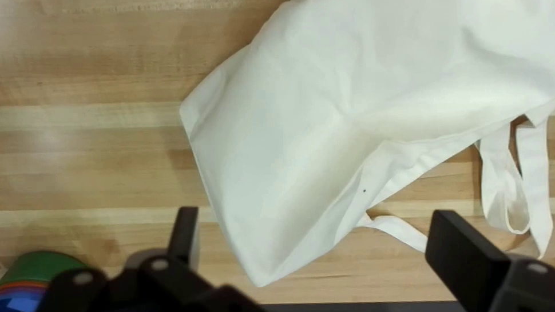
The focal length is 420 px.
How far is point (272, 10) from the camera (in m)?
0.31
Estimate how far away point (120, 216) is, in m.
0.45
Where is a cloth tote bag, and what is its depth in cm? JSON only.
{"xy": [295, 131], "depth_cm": 27.0}
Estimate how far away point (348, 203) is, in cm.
30.9
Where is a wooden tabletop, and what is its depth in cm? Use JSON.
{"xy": [32, 178], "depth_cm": 41.5}
